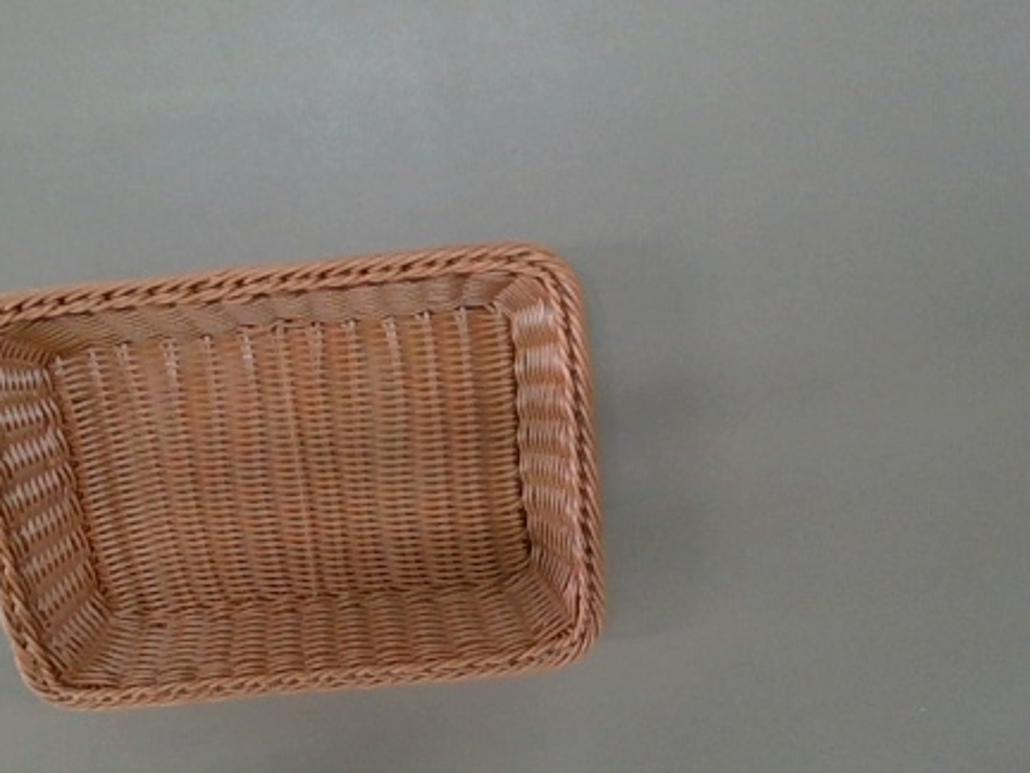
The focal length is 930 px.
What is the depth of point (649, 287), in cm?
54.3
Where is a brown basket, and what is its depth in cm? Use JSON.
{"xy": [311, 475], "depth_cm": 56.5}
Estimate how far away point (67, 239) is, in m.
0.537
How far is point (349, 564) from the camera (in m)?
0.579
